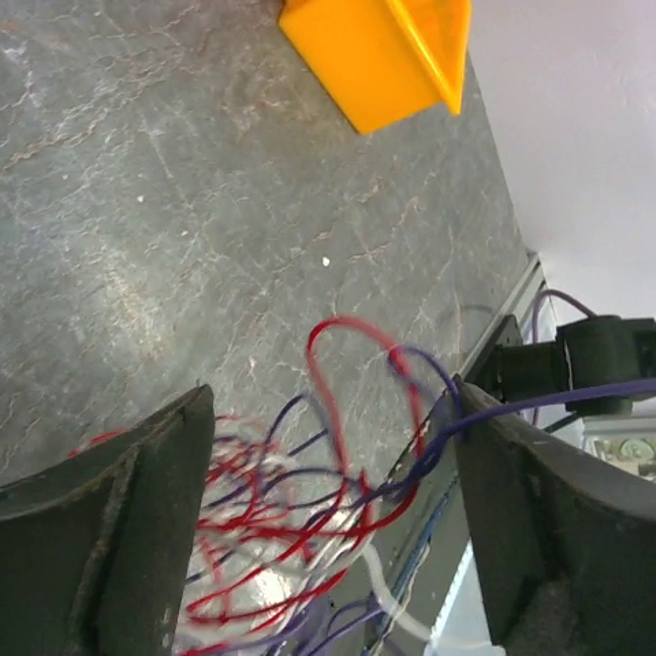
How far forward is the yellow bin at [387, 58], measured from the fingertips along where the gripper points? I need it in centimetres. The yellow bin is 27.2 cm ahead.
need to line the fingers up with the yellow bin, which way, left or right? Right, as far as I can tell.
